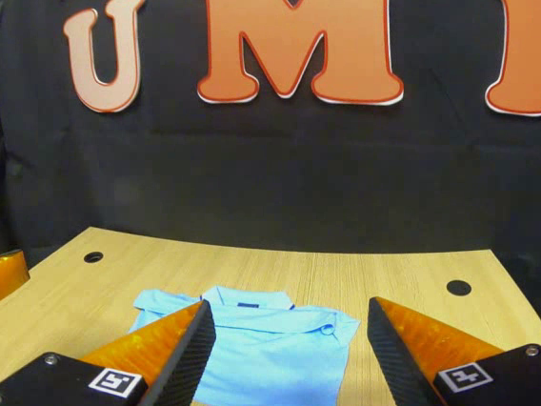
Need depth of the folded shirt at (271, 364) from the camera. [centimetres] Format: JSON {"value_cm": 37.6}
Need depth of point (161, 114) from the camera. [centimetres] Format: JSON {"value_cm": 54.7}
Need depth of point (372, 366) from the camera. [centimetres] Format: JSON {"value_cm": 35.4}
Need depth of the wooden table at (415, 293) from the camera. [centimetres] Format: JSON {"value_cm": 48.6}
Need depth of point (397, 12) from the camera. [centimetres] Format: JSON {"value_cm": 35.6}
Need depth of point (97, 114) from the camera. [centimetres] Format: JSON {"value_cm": 58.0}
